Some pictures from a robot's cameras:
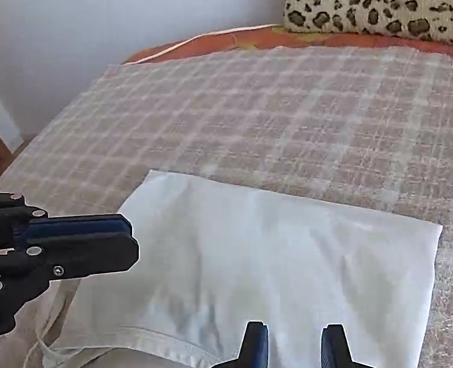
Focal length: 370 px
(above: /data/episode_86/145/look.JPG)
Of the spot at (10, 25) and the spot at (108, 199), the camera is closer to the spot at (108, 199).
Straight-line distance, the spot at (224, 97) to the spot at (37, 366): 32.2 centimeters.
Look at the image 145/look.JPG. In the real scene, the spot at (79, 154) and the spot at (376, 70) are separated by 36.3 centimeters, point to point.
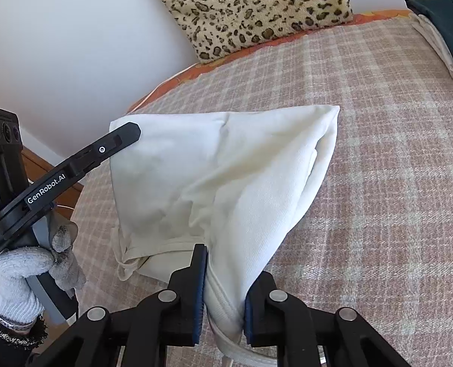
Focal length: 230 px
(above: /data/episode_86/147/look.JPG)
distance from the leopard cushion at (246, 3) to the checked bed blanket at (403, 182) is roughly 42.1 centimeters
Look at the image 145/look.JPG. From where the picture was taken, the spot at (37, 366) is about 24.7 centimeters away.
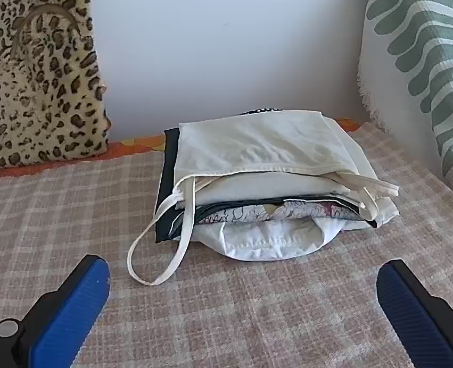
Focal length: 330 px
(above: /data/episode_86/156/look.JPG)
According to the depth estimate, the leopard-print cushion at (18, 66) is 45.4 centimeters from the camera.
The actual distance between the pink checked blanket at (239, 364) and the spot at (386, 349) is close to 12.6 centimeters.
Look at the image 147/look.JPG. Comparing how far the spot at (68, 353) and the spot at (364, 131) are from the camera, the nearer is the spot at (68, 353).
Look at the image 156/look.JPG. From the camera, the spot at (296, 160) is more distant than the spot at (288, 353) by 13.2 centimeters.
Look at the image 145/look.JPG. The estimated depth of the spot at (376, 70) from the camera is 35.3 centimeters.
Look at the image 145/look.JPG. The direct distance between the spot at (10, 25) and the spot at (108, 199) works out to 109.5 centimeters.
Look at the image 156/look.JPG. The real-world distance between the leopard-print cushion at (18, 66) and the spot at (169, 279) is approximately 44.0 centimeters.
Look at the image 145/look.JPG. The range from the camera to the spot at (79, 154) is 45.6 centimeters.
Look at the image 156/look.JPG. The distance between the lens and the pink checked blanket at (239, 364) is 23.6 centimeters.
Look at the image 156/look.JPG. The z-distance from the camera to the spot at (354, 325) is 25.8 centimeters.
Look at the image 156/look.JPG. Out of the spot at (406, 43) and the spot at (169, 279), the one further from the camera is the spot at (406, 43).
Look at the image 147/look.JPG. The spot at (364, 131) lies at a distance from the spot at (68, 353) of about 26.3 centimeters.
